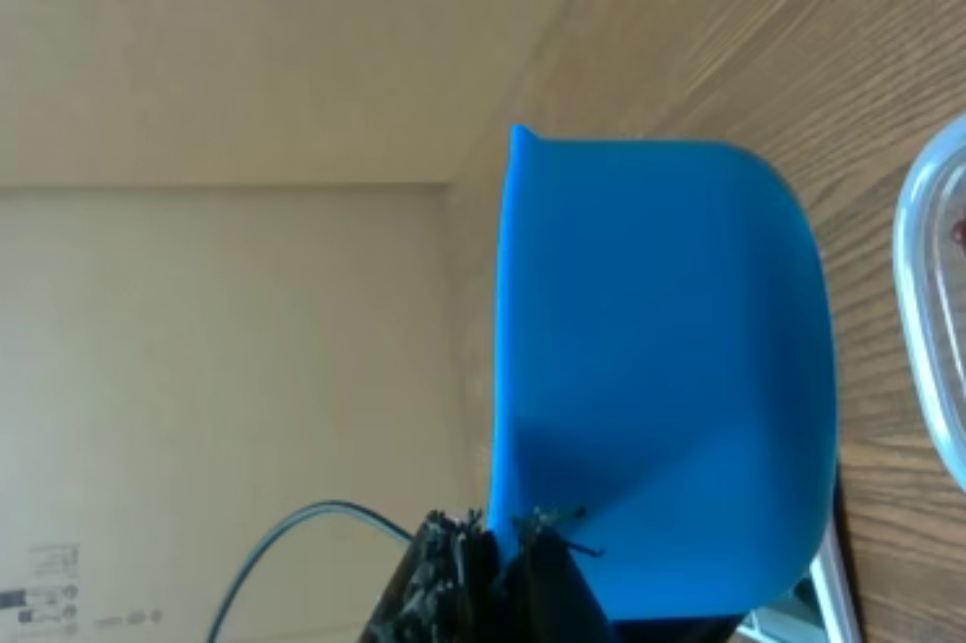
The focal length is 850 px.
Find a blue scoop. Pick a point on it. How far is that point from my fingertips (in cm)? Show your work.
Where the fingertips would meet: pixel (509, 566), depth ≈ 9.5 cm
Blue scoop: pixel (665, 355), depth ≈ 10.2 cm
Forward = object depth − fingertip depth = 10.2 − 9.5 = 0.7 cm
Right of the fingertips ≈ 1.9 cm
Down from the fingertips ≈ -2.3 cm
Straight-line distance = √(forward² + right² + down²) = √(0.7² + 1.9² + (-2.3)²) = 3.1 cm
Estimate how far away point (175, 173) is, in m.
1.038
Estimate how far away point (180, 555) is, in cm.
108.6
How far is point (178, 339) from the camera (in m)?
1.102
